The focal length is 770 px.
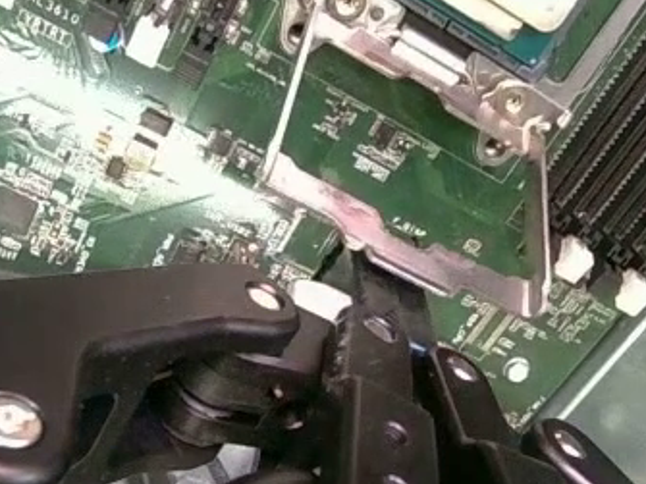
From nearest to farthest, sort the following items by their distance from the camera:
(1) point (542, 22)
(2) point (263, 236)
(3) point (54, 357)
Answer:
(3) point (54, 357) → (1) point (542, 22) → (2) point (263, 236)

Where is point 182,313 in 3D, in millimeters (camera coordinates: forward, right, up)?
(100, -19, -9)

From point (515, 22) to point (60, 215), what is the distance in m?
0.12

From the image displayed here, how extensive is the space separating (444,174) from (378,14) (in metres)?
0.04

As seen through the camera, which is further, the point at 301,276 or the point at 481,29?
the point at 301,276

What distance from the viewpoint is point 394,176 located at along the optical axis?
199 mm

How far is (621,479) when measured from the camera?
0.11 meters

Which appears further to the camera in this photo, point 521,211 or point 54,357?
point 521,211

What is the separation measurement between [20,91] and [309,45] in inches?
2.74

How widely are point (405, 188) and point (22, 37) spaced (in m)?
0.10

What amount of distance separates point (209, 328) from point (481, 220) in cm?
11.9

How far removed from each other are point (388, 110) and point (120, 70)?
2.54 inches

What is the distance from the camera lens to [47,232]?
0.660 feet

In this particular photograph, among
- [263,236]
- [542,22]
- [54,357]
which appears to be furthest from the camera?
[263,236]

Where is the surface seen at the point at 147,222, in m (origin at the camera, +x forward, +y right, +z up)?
(0.201, -0.046, 0.005)

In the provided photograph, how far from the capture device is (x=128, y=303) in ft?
0.32

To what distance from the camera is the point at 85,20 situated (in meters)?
0.16

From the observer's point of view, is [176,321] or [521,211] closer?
[176,321]

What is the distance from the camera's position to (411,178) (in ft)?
0.65

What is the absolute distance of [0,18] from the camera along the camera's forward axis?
179 millimetres

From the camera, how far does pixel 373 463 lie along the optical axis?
8.3 cm

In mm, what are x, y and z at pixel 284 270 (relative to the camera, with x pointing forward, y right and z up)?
(210, -11, -8)

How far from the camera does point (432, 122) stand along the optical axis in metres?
0.19
